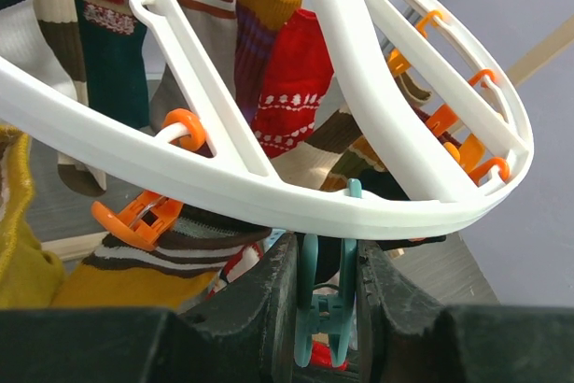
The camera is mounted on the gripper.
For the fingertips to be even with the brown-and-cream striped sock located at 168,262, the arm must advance 12 mm.
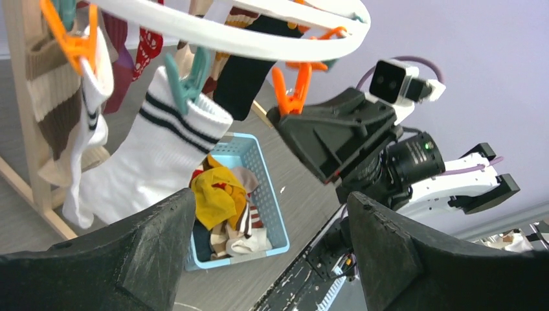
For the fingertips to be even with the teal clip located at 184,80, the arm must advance 88 mm.
